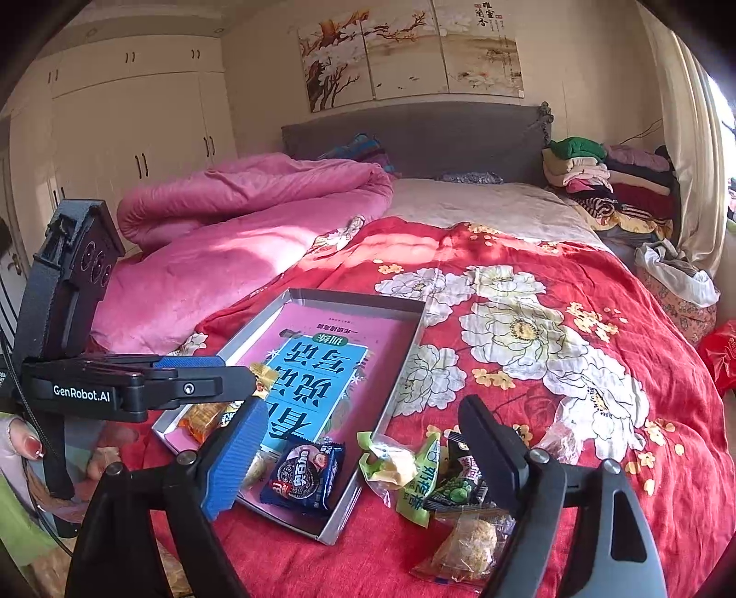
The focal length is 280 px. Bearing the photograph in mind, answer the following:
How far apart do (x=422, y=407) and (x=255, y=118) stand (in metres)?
3.026

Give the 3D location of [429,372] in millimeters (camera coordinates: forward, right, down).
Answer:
(305, 72, 56)

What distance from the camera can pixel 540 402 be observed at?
22.8cm

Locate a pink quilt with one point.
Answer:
(239, 221)

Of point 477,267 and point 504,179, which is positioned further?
point 504,179

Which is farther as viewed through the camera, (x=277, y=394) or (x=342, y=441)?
(x=277, y=394)

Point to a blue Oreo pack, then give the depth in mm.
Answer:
(306, 474), 195 mm

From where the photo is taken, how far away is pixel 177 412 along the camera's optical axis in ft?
0.872

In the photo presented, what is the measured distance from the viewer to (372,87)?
1.704 metres

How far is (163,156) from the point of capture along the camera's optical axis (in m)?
1.623

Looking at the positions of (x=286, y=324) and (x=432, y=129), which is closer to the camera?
(x=286, y=324)

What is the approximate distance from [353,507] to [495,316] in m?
0.301

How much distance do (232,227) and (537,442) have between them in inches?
29.74

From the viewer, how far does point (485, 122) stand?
4.811 ft

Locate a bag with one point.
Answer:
(681, 285)

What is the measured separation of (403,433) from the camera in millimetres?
246

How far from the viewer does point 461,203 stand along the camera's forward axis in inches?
40.47

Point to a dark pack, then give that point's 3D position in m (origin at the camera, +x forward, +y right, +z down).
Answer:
(460, 488), at (0.175, 0.071, 0.123)

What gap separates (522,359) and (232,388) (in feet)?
0.965

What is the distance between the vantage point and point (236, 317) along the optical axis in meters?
0.421

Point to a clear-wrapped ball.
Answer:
(469,543)

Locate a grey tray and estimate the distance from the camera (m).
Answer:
(405, 359), 0.282 m

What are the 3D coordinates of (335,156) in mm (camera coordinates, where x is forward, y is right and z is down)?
(1897, -229, -1275)
